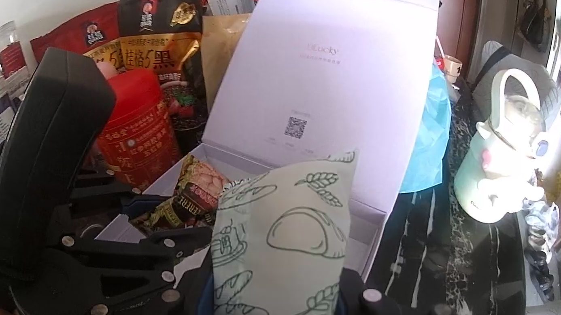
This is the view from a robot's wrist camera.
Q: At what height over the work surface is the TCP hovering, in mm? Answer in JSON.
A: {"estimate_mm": 108}
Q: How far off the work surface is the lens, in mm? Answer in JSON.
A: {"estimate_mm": 225}
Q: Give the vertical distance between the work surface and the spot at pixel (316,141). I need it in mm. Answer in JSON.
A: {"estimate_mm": 88}
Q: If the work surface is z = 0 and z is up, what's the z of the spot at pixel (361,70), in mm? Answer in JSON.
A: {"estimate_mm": 148}
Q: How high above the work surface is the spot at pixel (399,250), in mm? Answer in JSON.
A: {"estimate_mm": 0}
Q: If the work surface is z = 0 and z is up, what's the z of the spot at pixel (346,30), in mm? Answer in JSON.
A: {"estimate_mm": 181}
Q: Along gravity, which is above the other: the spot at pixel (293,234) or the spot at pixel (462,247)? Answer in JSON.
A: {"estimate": "spot at pixel (293,234)"}
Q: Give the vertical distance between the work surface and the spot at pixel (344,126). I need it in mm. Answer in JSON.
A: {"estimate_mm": 105}
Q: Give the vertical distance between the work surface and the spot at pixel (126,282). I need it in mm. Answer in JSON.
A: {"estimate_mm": 126}
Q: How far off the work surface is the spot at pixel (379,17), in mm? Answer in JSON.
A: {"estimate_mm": 200}
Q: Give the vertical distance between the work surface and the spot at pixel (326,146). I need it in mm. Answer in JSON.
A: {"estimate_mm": 87}
